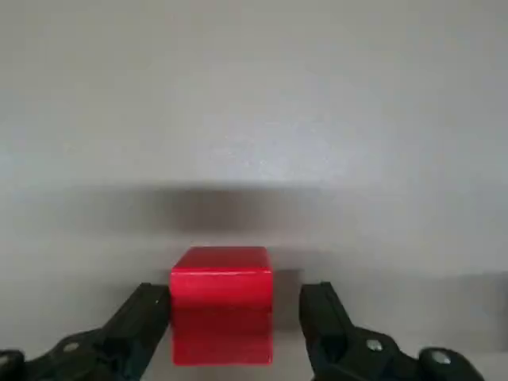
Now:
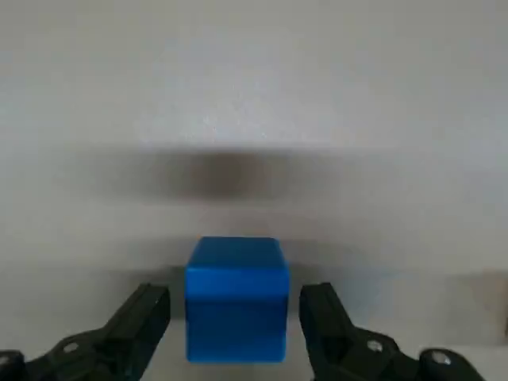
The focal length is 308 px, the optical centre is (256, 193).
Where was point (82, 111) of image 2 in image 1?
[414, 162]
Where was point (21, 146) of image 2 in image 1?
[361, 195]
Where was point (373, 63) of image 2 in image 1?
out of view
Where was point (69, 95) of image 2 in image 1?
[404, 149]
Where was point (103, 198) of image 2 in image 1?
[430, 239]
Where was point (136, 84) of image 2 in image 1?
[461, 137]
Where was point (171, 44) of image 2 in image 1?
[492, 101]
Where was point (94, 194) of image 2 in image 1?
[422, 236]
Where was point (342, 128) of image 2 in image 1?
out of view
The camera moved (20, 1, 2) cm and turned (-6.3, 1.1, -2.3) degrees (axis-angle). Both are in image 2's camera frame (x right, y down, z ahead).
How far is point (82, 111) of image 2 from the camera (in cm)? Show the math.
In image 1: (414, 162)
Lens distortion: small
Without the rotation = (414, 162) rotated by (6.3, -1.1, 2.3) degrees = (411, 134)
Shift in x = 411 - 82 = 329 px
Pixels from centre = 411 - 256 = 155 px
Depth = (focal length * move right - pixels from centre * move ahead) / shift = (308 * 20 - 155 * 2) / 329 = (6160 - 310) / 329 = 5850 / 329 = 17.8 cm
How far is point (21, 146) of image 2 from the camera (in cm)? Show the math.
In image 1: (361, 195)
Lens distortion: small
Without the rotation = (361, 195) rotated by (6.3, -1.1, 2.3) degrees = (355, 165)
Shift in x = 355 - 21 = 334 px
Pixels from centre = 355 - 256 = 99 px
Depth = (focal length * move right - pixels from centre * move ahead) / shift = (308 * 20 - 99 * 2) / 334 = (6160 - 198) / 334 = 5962 / 334 = 17.9 cm
